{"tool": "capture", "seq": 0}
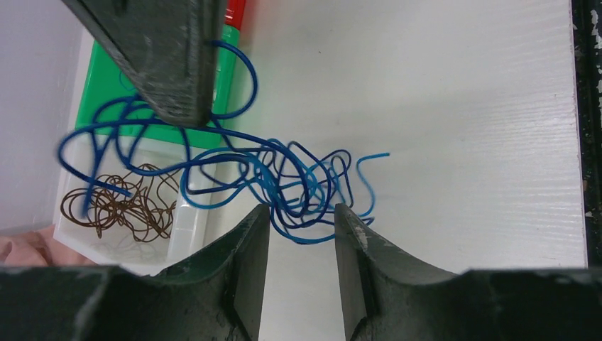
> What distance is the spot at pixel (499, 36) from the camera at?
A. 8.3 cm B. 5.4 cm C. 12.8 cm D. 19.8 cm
D.
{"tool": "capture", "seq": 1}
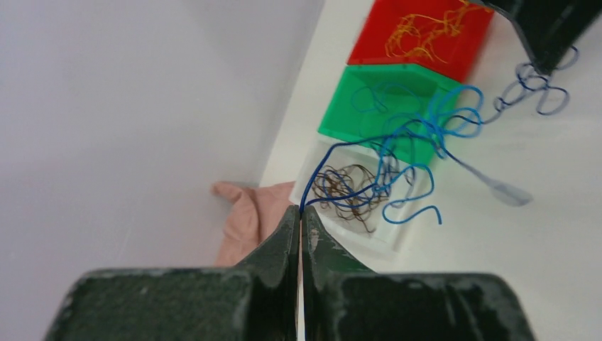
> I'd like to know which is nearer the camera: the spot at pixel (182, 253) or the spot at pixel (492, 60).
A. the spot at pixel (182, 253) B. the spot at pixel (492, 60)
B.
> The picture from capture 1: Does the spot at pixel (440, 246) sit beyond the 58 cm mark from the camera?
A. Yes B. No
B.
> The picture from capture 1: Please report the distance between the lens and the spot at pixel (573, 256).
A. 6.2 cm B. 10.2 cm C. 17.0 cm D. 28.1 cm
D.
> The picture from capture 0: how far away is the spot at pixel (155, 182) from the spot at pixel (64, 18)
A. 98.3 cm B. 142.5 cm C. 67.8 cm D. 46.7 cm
D.
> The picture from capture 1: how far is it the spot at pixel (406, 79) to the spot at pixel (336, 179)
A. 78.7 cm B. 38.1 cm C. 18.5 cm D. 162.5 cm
C.
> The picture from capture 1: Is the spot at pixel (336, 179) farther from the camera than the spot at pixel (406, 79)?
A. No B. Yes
B.
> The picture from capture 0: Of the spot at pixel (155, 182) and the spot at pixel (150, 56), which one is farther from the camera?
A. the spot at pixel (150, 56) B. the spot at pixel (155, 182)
B.
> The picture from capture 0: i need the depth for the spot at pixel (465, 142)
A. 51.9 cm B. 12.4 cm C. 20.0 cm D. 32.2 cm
C.
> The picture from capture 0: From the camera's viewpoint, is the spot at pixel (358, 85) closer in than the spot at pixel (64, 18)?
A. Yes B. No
A.
